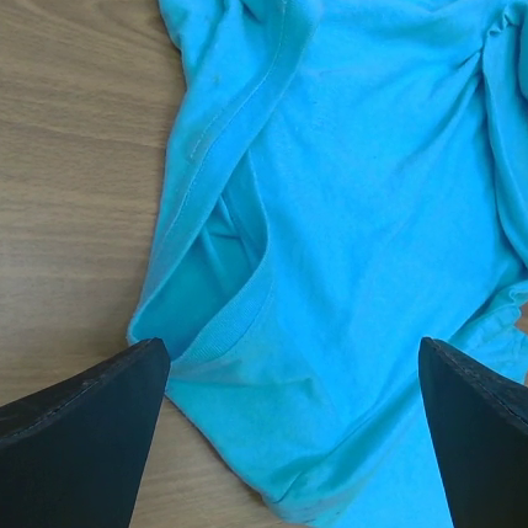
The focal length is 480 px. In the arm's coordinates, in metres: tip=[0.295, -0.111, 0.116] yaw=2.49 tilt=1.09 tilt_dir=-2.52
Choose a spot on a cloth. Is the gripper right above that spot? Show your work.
Cloth: pixel (363, 138)
Where the gripper would land: (220, 351)
Gap right in the picture: about 0.099 m
Gap up in the picture: about 0.131 m
Picture right, in the arm's axes = (cos(yaw), sin(yaw)) = (cos(2.49), sin(2.49)) = (-0.795, 0.606)
Picture up, in the arm's axes = (-sin(yaw), cos(yaw)) = (-0.606, -0.795)
Move = gap right * picture right + gap up * picture up = 0.099 * (-0.795, 0.606) + 0.131 * (-0.606, -0.795) = (-0.158, -0.044) m
New position = tip + move = (0.295, -0.111) + (-0.158, -0.044) = (0.137, -0.155) m
Distance to move = sqrt((-0.158)^2 + (-0.044)^2) = 0.164 m
Lined up (within 0.02 m)? 0.164 >= 0.02, so no
